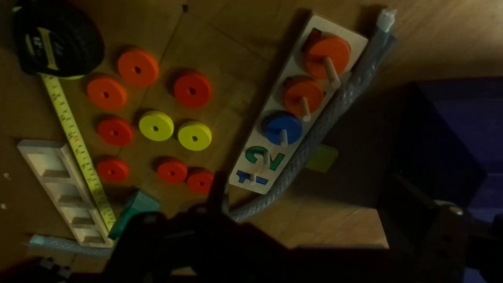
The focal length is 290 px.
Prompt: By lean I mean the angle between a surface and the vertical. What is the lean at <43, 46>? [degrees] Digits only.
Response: 85

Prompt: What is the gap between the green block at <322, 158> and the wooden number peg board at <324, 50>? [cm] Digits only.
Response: 2.1

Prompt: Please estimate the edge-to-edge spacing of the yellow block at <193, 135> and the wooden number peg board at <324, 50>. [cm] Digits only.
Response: 3.6

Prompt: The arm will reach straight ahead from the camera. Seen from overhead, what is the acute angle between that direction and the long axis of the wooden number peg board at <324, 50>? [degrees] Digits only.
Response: 18

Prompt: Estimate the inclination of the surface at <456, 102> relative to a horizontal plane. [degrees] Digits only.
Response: 89

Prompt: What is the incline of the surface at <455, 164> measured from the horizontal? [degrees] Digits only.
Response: 88

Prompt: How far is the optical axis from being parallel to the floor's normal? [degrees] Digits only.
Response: 40

